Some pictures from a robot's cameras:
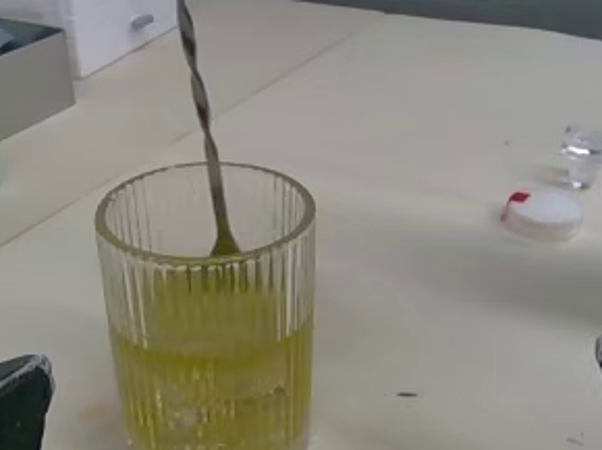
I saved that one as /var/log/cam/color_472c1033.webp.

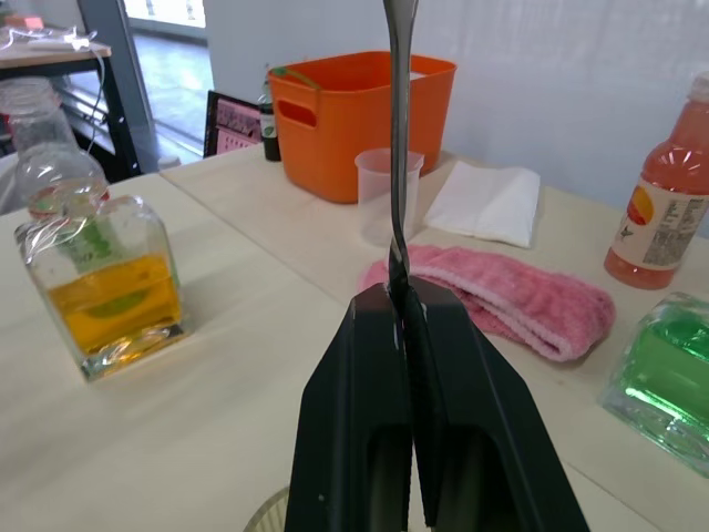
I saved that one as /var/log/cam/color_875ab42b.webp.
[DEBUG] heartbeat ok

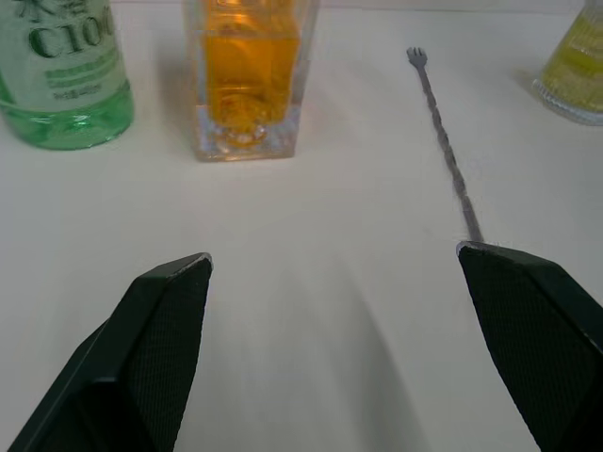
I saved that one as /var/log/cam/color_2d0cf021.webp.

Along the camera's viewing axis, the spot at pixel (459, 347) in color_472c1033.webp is 34.2 cm out.
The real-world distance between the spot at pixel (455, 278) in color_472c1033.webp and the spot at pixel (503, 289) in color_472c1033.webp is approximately 2.2 cm.
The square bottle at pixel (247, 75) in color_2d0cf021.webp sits 16.9 cm from the camera.
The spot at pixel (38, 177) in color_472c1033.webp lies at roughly 48.8 cm from the camera.
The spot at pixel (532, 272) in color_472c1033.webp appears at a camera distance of 39.3 cm.
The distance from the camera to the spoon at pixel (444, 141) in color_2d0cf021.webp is 23.7 cm.
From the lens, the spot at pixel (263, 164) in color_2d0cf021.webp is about 20.0 cm away.
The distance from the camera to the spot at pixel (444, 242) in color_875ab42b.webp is 50.3 cm.
